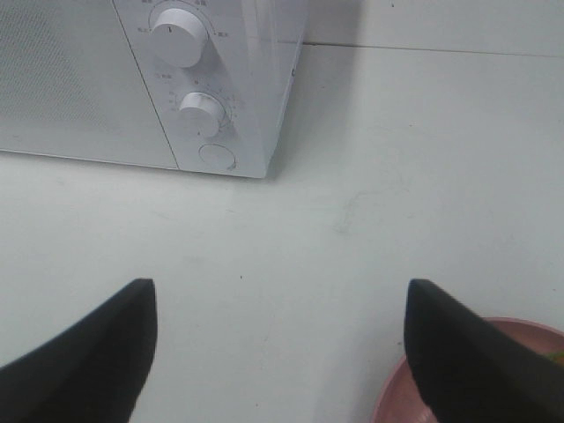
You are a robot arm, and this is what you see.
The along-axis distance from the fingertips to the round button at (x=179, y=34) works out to 220 mm.
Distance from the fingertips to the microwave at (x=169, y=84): 285 mm.
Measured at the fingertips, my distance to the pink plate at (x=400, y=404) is 248 mm.
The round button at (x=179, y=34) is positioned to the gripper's left.
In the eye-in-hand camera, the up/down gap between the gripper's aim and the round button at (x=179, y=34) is 66 mm up.
